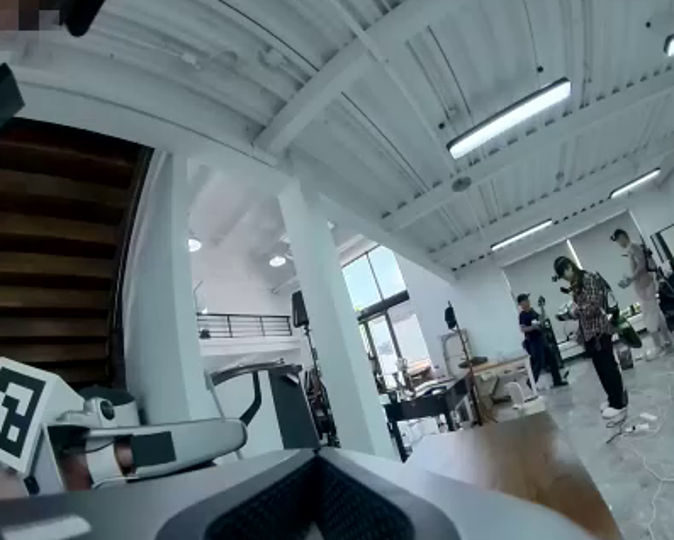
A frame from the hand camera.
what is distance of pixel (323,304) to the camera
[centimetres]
About 157.7 cm

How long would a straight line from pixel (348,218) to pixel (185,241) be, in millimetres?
About 1738 mm

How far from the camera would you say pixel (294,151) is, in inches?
About 81.4 in

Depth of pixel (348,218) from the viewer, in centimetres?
About 266.2 cm

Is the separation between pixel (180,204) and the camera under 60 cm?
No

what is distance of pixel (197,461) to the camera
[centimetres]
About 11.1 cm

